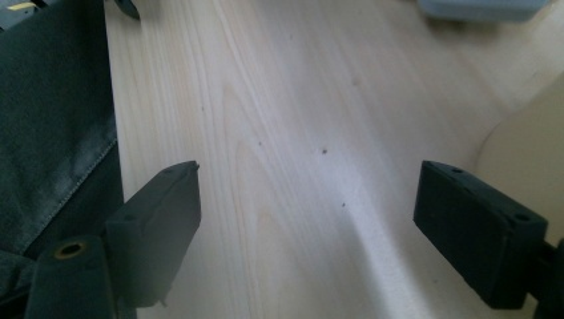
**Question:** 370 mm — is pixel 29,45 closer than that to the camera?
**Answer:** yes

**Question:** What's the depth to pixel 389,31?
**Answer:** 7.8 in

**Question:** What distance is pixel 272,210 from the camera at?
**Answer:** 6.0 in

